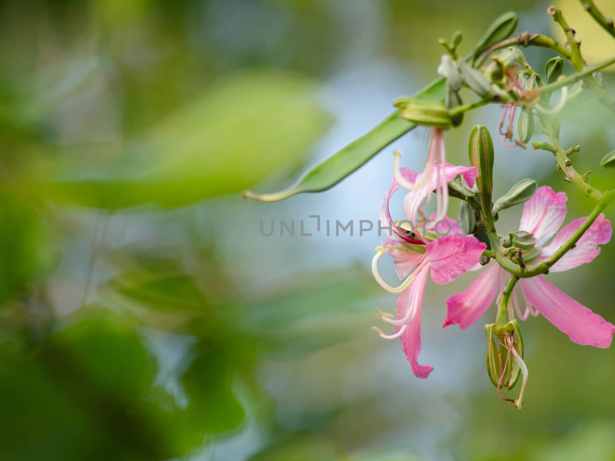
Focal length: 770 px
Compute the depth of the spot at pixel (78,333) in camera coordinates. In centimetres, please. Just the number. 34.3
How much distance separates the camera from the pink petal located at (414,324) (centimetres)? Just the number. 23.7
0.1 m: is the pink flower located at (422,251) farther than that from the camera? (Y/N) Y
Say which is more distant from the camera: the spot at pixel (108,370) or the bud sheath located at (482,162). spot at pixel (108,370)
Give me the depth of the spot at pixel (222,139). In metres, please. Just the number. 0.319
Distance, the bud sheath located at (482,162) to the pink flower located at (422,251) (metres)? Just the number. 0.040
